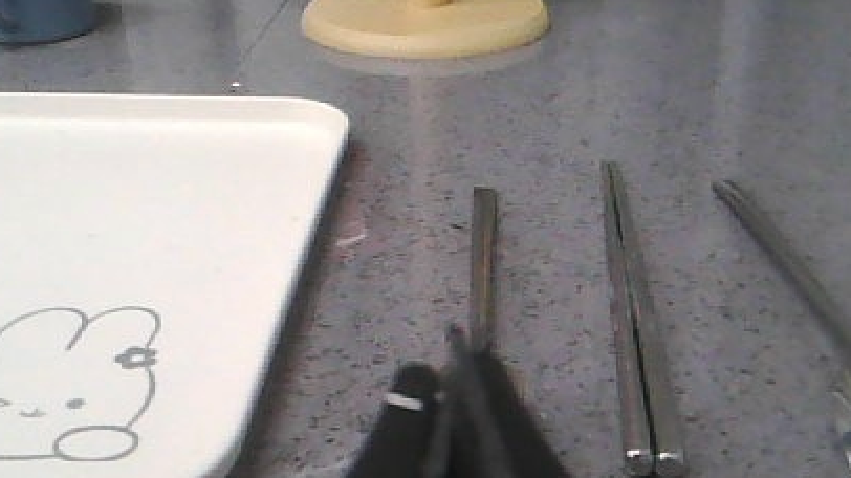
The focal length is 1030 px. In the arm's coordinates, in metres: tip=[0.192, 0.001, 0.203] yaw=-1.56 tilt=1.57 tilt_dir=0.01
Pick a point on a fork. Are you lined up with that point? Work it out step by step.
Fork: pixel (487, 254)
Going straight down, the gripper lands: below the image
Gap right in the image ≈ 0.010 m
Gap up in the image ≈ 0.216 m
Image right, in the arm's axes = (cos(yaw), sin(yaw)) = (cos(-1.56), sin(-1.56)) = (0.011, -1.000)
Image up, in the arm's axes = (-sin(yaw), cos(yaw)) = (1.000, 0.011)
Move = gap right * image right + gap up * image up = 0.010 * (0.011, -1.000) + 0.216 * (1.000, 0.011) = (0.216, -0.008) m
New position = tip + move = (0.192, 0.001) + (0.216, -0.008) = (0.408, -0.007) m
Length of the move = sqrt(0.216^2 + (-0.008)^2) = 0.216 m
Lined up (within 0.02 m)? 0.216 >= 0.02, so no
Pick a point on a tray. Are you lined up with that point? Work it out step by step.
Tray: pixel (45, 221)
Going straight down, the gripper lands: below the image
Gap right in the image ≈ -0.148 m
Gap up in the image ≈ 0.244 m
Image right, in the arm's axes = (cos(yaw), sin(yaw)) = (cos(-1.56), sin(-1.56)) = (0.011, -1.000)
Image up, in the arm's axes = (-sin(yaw), cos(yaw)) = (1.000, 0.011)
Move = gap right * image right + gap up * image up = -0.148 * (0.011, -1.000) + 0.244 * (1.000, 0.011) = (0.242, 0.151) m
New position = tip + move = (0.192, 0.001) + (0.242, 0.151) = (0.434, 0.152) m
Length of the move = sqrt(0.242^2 + 0.151^2) = 0.285 m
Lined up (within 0.02 m)? 0.285 >= 0.02, so no
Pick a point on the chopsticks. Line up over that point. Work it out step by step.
Chopsticks: pixel (634, 317)
Going straight down, the gripper lands: below the image
Gap right in the image ≈ 0.053 m
Gap up in the image ≈ 0.176 m
Image right, in the arm's axes = (cos(yaw), sin(yaw)) = (cos(-1.56), sin(-1.56)) = (0.011, -1.000)
Image up, in the arm's axes = (-sin(yaw), cos(yaw)) = (1.000, 0.011)
Move = gap right * image right + gap up * image up = 0.053 * (0.011, -1.000) + 0.176 * (1.000, 0.011) = (0.177, -0.051) m
New position = tip + move = (0.192, 0.001) + (0.177, -0.051) = (0.369, -0.050) m
Length of the move = sqrt(0.177^2 + (-0.051)^2) = 0.184 m
Lined up before moving (within 0.02 m)? 0.184 >= 0.02, so no
